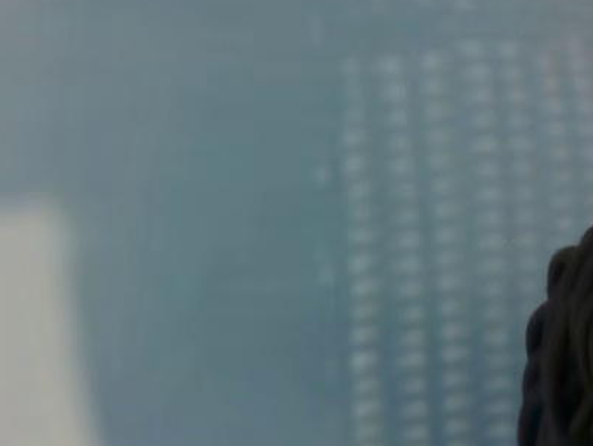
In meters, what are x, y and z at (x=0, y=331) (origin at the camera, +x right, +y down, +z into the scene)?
(-0.098, 0.036, 0.255)

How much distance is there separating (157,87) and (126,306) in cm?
7.8

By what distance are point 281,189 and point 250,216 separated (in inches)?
0.61

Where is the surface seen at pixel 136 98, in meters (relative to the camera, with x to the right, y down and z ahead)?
(-0.057, -0.044, 0.273)

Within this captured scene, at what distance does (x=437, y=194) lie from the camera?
0.968 ft

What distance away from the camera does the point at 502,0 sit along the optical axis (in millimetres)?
312

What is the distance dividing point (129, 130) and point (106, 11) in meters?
0.043

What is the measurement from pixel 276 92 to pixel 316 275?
7.0 cm

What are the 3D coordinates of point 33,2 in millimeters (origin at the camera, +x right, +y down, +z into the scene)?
(-91, -76, 267)

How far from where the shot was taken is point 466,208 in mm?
297

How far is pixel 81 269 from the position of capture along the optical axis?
0.861ft

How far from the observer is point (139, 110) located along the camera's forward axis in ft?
0.894

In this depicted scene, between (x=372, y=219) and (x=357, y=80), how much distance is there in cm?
5.4

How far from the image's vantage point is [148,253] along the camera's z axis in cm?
26.7

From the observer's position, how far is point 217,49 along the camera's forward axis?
0.924 feet

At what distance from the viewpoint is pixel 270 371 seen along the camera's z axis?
27.3cm

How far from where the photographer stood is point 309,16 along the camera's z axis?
291 mm

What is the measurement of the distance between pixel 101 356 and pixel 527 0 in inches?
8.60
